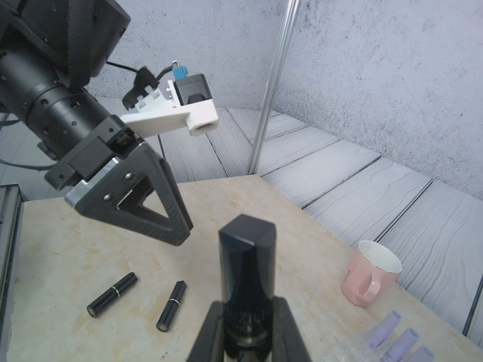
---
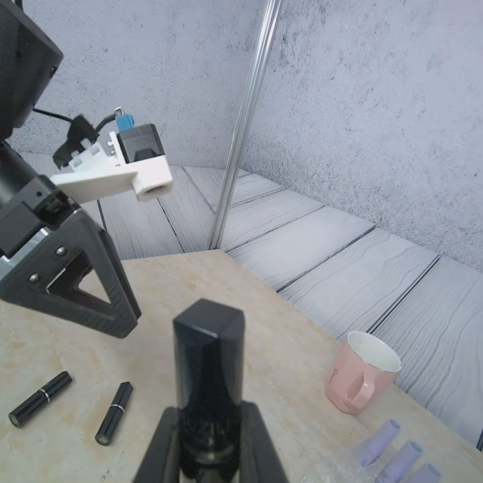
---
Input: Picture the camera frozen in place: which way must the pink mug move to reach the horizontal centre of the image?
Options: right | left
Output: left
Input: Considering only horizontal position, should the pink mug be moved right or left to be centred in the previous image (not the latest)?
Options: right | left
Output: left
